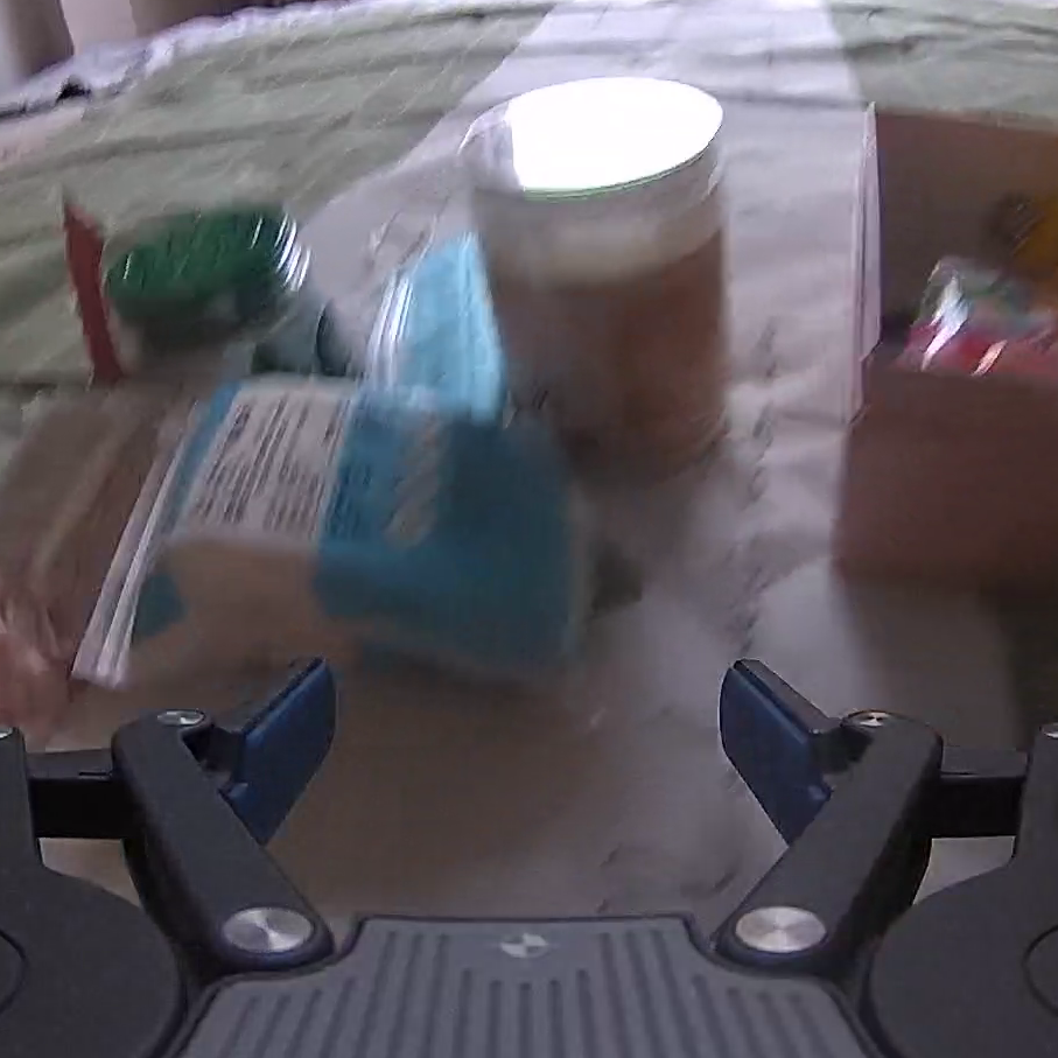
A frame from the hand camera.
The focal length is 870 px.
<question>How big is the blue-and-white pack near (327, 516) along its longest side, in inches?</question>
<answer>3.9</answer>
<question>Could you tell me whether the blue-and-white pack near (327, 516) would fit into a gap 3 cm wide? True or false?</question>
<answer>False</answer>
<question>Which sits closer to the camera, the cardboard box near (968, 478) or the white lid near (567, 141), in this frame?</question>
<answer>cardboard box</answer>
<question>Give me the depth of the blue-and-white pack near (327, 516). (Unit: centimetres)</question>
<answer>18.5</answer>
